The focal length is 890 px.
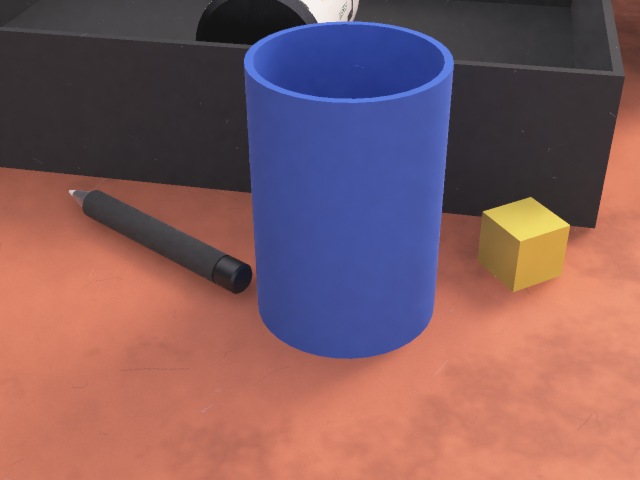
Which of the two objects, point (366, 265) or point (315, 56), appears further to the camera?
point (315, 56)

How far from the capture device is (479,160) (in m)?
0.40

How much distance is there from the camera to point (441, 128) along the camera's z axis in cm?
30.2

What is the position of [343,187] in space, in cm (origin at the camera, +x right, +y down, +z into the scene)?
(0.8, -1.7, 29.4)

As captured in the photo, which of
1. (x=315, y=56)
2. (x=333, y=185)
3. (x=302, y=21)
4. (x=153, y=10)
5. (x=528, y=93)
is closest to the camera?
(x=333, y=185)

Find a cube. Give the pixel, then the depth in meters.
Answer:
[522, 243], 0.356 meters

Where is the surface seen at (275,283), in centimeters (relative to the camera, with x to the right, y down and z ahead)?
(-1.7, 1.6, 33.1)

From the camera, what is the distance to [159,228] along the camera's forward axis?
38.7 centimetres

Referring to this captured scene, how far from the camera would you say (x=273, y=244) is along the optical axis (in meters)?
0.32

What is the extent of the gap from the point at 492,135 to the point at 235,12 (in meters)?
0.16

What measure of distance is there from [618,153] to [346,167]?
0.767 ft

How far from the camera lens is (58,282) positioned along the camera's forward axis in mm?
377

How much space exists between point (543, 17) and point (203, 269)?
1.229ft

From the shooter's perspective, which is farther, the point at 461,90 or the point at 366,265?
the point at 461,90

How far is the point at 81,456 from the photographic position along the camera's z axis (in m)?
0.30

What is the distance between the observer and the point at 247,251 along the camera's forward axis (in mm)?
396

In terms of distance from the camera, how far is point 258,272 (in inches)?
13.55

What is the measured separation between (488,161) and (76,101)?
19.8cm
